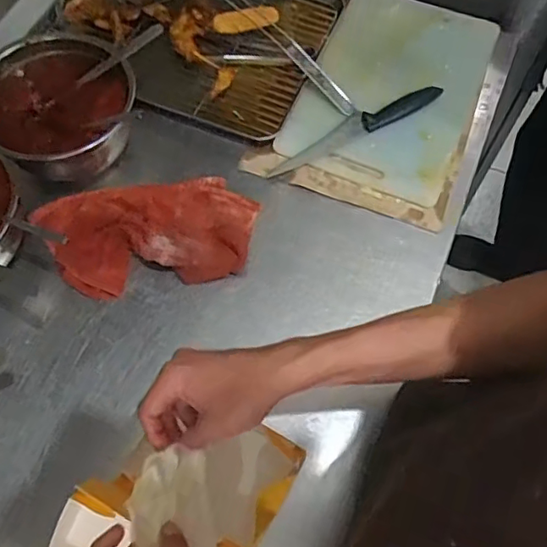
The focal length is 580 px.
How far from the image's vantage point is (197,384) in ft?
1.481

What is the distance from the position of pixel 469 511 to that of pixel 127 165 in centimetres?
62.1

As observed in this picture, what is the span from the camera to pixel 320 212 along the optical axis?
2.444 ft

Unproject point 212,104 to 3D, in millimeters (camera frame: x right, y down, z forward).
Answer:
(-84, -235, 807)

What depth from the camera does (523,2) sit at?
1008 mm

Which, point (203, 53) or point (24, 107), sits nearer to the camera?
point (24, 107)

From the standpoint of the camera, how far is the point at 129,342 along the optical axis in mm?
674

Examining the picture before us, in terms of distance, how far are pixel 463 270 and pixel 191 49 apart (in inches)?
42.55

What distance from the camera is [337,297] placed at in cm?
69.9

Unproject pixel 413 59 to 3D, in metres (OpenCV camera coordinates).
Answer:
(0.207, -0.315, 0.853)

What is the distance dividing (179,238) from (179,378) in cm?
29.5

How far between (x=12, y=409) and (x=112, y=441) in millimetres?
118

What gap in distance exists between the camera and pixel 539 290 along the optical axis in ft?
1.423

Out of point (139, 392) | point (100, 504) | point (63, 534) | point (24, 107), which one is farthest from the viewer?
point (24, 107)

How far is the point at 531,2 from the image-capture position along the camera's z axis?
995mm

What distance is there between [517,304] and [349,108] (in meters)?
0.450

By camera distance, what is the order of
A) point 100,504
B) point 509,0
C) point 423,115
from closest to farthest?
1. point 100,504
2. point 423,115
3. point 509,0

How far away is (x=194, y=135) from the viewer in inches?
31.22

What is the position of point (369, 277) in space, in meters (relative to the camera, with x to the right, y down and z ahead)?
(0.117, 0.004, 0.710)

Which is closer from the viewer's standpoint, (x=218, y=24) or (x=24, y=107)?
(x=24, y=107)

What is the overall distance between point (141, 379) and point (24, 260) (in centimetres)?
20.9

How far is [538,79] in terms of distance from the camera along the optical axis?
1.143m
